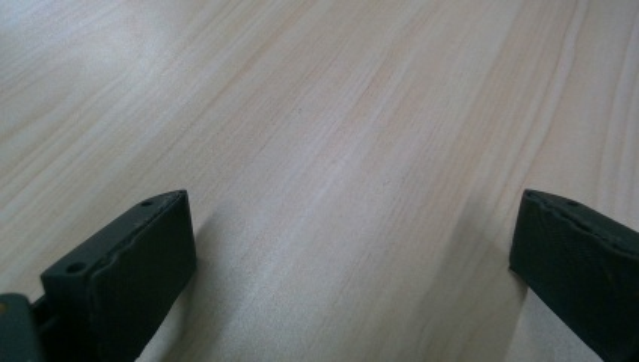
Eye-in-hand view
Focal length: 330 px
Comparing the spot at x=356, y=112 and the spot at x=321, y=343, the more distant object is the spot at x=356, y=112.
Looking through the camera, the spot at x=376, y=270 is about 10 centimetres away.
From the lens, the spot at x=339, y=52 is about 14 centimetres away.
